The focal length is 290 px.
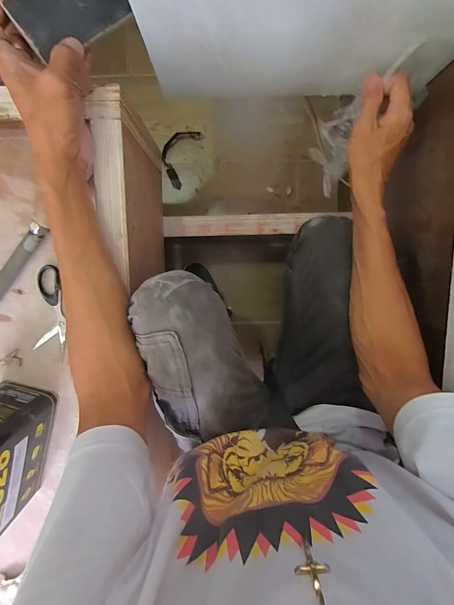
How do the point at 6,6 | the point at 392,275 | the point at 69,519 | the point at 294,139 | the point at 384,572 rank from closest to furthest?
1. the point at 384,572
2. the point at 69,519
3. the point at 6,6
4. the point at 392,275
5. the point at 294,139

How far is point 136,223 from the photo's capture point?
37.2 centimetres

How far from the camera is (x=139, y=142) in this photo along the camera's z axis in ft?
1.27

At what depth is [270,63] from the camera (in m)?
0.35

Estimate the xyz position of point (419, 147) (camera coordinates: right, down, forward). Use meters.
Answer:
(0.270, -0.218, 0.407)

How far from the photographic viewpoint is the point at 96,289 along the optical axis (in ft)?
0.96

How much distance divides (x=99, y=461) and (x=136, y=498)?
0.04 meters

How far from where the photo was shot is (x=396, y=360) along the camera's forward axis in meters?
0.34

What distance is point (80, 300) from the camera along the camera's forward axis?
11.24 inches

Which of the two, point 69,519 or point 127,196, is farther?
point 127,196

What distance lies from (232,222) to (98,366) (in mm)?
353

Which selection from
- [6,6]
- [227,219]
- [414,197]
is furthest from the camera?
[227,219]

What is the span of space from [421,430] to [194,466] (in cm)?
21.5

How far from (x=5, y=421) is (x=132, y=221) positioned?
0.917 ft

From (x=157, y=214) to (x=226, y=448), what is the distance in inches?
14.88

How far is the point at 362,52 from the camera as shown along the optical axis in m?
0.33

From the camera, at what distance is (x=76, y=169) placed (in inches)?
11.43

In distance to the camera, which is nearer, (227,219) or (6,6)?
(6,6)

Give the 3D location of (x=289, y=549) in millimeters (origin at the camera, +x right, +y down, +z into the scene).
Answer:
(42, 165, 189)

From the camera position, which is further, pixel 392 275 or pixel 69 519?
pixel 392 275

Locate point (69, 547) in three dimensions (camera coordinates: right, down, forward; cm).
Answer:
(-10.2, 15.7, 18.1)

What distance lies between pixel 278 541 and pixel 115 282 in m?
0.27

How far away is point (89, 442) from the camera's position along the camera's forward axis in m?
0.24
